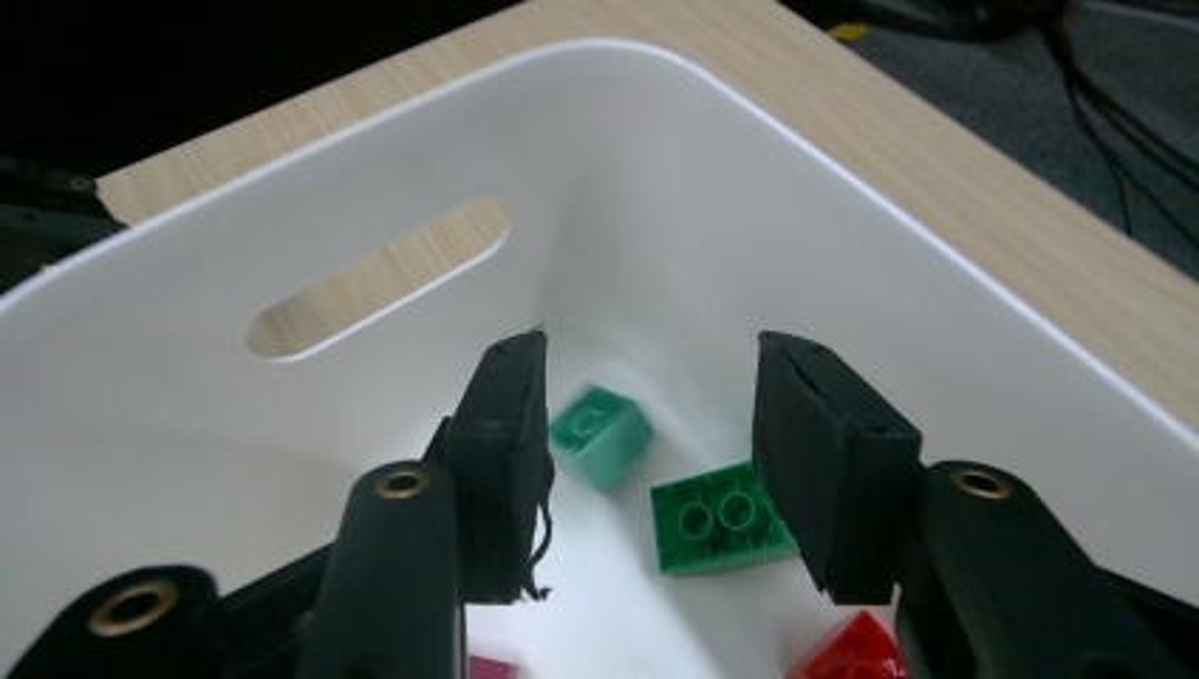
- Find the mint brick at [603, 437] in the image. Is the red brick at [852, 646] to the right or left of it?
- right
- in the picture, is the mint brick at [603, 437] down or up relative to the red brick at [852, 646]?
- up
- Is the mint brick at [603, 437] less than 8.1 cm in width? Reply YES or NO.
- YES
